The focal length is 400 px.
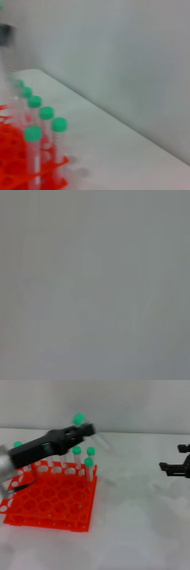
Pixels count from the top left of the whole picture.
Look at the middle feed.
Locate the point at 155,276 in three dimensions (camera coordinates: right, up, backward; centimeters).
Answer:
(7.9, 1.2, -52.9)

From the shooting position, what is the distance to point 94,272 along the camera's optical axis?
18.95 inches

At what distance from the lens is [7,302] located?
43.8cm

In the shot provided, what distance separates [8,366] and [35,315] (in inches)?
2.58

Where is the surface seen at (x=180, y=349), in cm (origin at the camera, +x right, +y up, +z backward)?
(12.8, -9.8, -59.7)

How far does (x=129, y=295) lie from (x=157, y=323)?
70mm

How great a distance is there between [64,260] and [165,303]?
170mm

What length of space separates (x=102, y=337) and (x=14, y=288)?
0.135m

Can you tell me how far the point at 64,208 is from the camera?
423mm

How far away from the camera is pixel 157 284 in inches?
21.04

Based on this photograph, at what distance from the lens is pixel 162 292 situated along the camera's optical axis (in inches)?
21.40

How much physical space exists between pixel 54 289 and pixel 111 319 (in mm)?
92

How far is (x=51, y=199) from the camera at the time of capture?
409 millimetres

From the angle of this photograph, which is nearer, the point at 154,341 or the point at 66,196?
the point at 66,196

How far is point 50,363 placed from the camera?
484 mm

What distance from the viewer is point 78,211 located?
1.423 feet

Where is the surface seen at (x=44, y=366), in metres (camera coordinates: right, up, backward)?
(-0.060, -0.096, -0.481)

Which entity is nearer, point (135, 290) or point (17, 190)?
point (17, 190)

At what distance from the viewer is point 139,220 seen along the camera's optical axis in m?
0.484

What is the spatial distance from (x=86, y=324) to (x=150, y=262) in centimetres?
11.5
